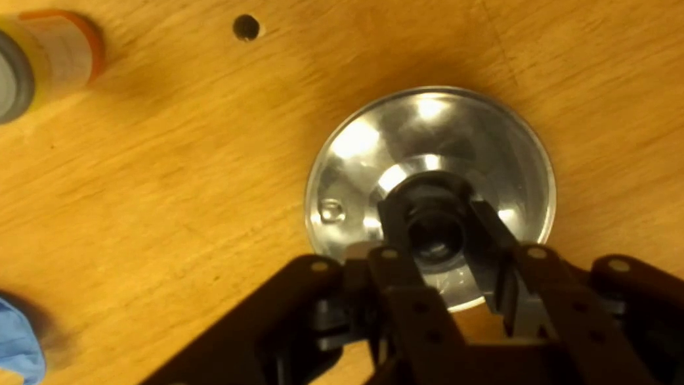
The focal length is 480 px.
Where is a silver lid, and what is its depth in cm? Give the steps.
Pixel: (435, 127)
Opposite edges: (309, 179), (548, 159)
Apparent size = √((548 - 309)² + (179 - 159)²) = 240 px
True size ≈ 8.8 cm
Depth = focal length · true size / apparent size = 480 · 8.8 / 240 = 17.6 cm
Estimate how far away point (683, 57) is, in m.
0.181
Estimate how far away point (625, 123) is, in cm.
19.1
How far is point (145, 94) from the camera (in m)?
0.184
